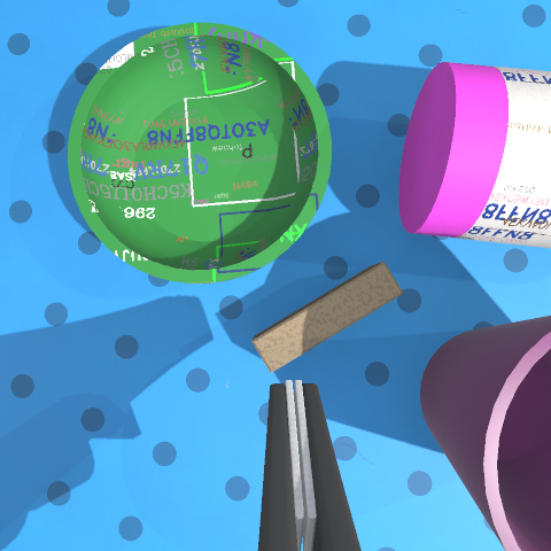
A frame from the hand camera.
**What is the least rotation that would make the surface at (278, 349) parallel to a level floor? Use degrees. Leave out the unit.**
0

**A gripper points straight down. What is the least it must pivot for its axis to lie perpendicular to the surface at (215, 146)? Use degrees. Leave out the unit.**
0

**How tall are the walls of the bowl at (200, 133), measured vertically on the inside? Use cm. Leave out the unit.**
2.2

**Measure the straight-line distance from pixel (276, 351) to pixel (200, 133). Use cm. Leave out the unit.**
9.4

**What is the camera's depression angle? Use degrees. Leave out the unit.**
87

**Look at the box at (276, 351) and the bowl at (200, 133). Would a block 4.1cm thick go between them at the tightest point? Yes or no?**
no

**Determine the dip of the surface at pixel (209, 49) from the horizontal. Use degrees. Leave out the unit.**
72

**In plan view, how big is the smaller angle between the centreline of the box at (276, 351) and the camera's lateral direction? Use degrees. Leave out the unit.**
31

